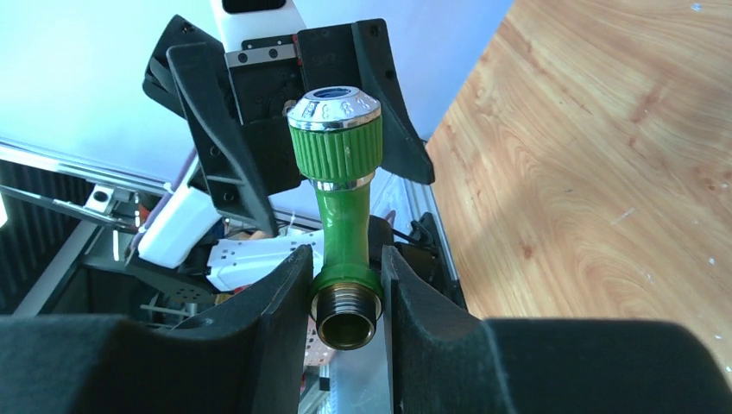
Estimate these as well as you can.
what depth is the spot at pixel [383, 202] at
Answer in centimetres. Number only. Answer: 83.0
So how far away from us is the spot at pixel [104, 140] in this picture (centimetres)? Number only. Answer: 73.0
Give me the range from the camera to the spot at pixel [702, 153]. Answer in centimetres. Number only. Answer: 26.1
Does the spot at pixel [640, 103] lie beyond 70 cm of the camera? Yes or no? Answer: No
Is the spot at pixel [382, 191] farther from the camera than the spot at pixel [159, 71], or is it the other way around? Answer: spot at pixel [382, 191]
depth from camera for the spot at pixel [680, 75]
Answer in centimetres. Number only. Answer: 29.0
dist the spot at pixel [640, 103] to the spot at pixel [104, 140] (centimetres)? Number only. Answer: 85.9
